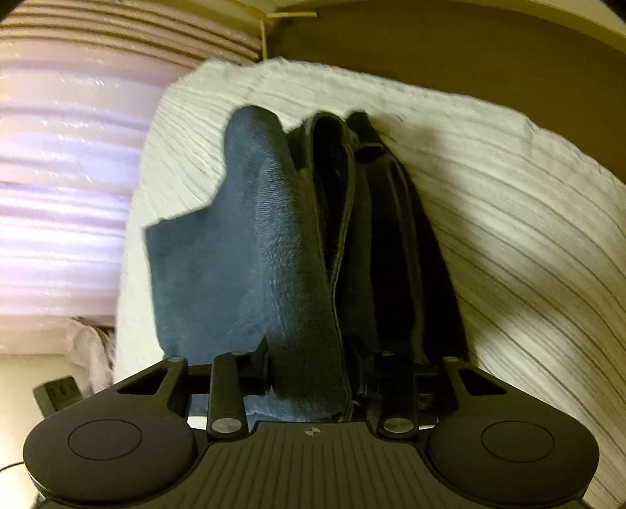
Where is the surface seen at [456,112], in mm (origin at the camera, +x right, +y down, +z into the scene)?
(137, -150, 217)

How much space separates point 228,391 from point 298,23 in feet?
6.606

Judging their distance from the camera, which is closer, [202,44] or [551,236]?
[551,236]

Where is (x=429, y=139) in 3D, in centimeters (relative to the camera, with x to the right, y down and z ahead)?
(11.0, -12.3, 23.1)

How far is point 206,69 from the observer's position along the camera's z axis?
2.075 ft

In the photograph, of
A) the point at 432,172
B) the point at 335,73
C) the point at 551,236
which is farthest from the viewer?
the point at 335,73

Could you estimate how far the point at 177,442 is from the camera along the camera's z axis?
5.0 centimetres

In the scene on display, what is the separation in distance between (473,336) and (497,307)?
1.18 inches

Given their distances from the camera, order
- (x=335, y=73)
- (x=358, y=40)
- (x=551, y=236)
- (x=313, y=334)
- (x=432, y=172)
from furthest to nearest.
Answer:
(x=358, y=40) > (x=335, y=73) > (x=432, y=172) > (x=551, y=236) > (x=313, y=334)

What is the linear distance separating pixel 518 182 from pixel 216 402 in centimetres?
23.9

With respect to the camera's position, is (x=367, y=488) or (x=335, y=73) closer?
(x=367, y=488)

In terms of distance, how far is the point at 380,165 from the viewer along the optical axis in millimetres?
210

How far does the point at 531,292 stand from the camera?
0.548 ft

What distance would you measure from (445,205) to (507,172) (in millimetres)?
62

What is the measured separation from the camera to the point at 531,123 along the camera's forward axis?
6.66 inches

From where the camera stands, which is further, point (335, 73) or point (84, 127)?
point (84, 127)

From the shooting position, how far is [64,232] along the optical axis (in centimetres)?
126.6

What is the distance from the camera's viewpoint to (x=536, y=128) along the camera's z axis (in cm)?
16.7

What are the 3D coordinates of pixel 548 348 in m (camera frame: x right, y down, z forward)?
(0.174, 0.055, 0.153)

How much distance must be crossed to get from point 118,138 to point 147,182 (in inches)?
28.86

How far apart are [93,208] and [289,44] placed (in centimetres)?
152.3

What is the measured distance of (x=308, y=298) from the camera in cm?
10.2

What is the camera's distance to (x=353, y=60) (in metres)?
1.042
